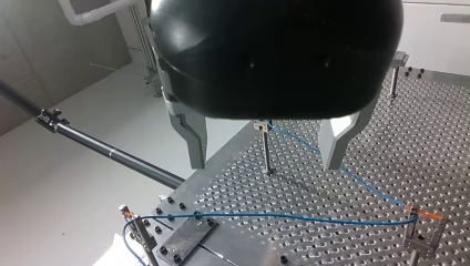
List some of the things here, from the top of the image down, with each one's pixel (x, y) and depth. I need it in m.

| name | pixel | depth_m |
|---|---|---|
| metal post | [143, 39] | 2.250 |
| white cabinet | [431, 43] | 1.208 |
| metal clamp fixture | [400, 59] | 0.704 |
| metal post | [395, 73] | 0.770 |
| metal post | [6, 90] | 0.857 |
| metal clamp fixture | [49, 120] | 0.956 |
| metal clamp fixture | [264, 126] | 0.583 |
| metal post | [268, 170] | 0.653 |
| black metal pole | [172, 181] | 0.717 |
| metal clamp fixture | [136, 218] | 0.381 |
| flat metal bracket | [194, 231] | 0.561 |
| metal clamp fixture | [419, 247] | 0.365 |

